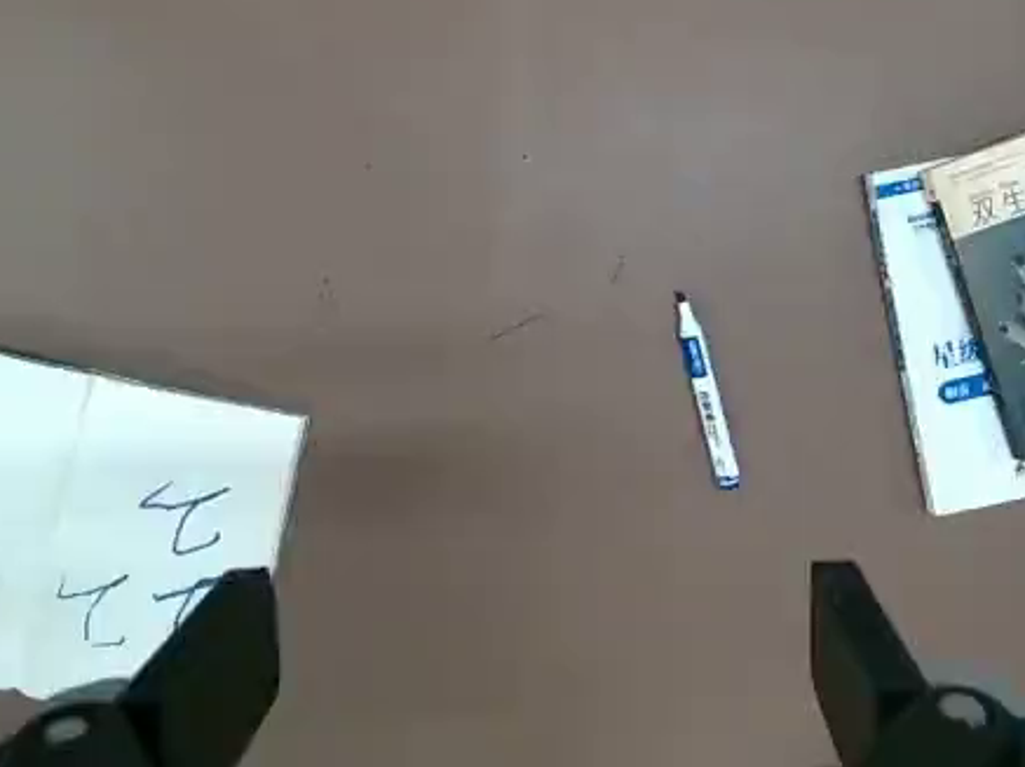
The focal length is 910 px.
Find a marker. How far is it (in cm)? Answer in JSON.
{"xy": [695, 345], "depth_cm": 60.6}
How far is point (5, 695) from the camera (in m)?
0.59
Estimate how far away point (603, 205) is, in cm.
61.0
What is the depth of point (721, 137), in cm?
61.4
